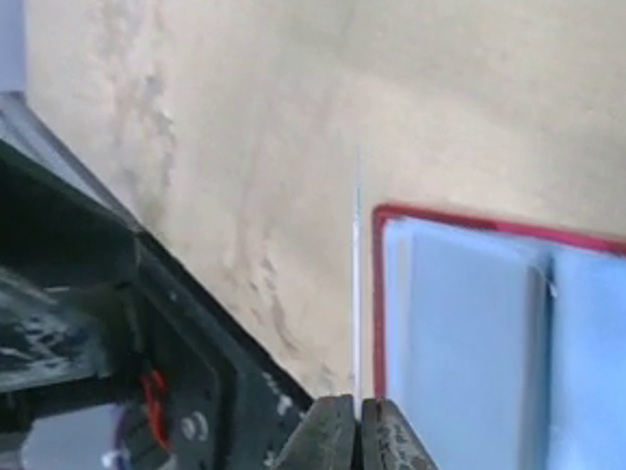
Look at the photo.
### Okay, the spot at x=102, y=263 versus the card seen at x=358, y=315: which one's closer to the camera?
the spot at x=102, y=263

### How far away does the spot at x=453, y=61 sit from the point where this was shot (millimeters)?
about 269mm

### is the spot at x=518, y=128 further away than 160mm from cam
yep

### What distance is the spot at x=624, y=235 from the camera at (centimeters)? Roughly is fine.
about 22cm

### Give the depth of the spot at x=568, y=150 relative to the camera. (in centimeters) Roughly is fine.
about 23cm

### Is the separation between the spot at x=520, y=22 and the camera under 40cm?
yep

